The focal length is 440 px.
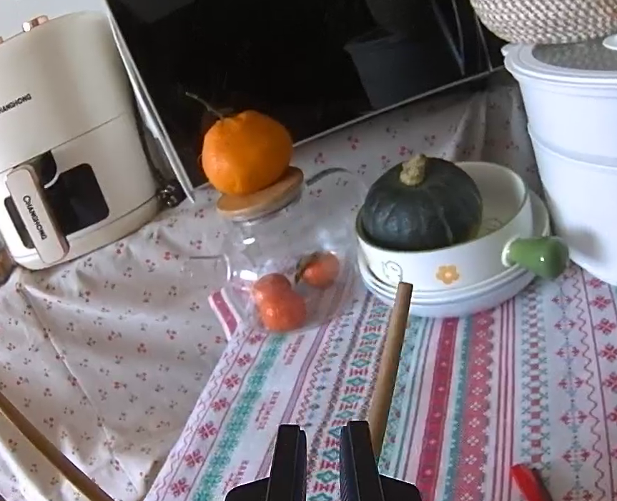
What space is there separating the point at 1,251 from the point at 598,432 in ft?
2.398

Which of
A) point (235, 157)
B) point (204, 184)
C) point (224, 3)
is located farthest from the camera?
point (204, 184)

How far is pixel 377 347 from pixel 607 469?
21.6 centimetres

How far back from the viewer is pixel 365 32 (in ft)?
1.829

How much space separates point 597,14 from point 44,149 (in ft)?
1.942

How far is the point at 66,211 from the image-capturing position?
601 mm

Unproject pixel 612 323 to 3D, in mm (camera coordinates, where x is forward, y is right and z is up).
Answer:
(353, 231, -52)

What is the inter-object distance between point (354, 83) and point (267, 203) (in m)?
0.209

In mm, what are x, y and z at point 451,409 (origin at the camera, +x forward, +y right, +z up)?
(349, 100, -110)

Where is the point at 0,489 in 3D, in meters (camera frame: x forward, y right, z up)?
(0.684, -0.503, -0.373)

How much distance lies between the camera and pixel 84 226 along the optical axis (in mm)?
618

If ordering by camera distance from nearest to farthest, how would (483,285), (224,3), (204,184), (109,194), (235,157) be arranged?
(483,285), (235,157), (224,3), (204,184), (109,194)

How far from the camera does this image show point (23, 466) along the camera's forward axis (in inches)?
24.57

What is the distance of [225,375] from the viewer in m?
0.471

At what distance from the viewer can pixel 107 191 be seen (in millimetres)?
620

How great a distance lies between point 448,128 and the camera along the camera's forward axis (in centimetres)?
64.9

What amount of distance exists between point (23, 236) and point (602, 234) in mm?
641

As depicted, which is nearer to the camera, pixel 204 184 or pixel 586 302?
pixel 586 302

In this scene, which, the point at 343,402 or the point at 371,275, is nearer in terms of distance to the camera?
the point at 343,402

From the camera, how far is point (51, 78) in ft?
1.819

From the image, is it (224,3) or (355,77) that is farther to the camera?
(355,77)

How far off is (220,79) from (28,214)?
0.861 ft

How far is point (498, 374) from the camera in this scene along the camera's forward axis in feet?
1.175
